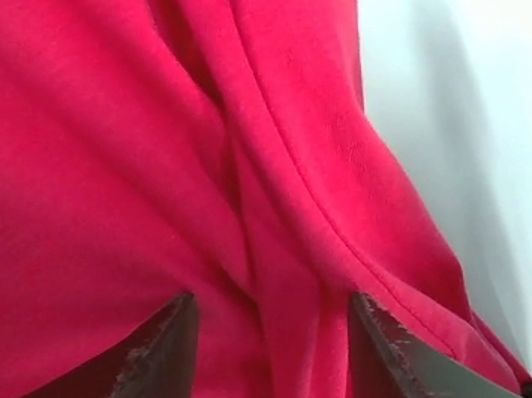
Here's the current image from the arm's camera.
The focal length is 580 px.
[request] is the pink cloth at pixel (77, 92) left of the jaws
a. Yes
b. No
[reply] a
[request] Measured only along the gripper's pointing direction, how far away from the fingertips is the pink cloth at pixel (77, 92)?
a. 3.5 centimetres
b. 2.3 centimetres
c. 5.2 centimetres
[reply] b
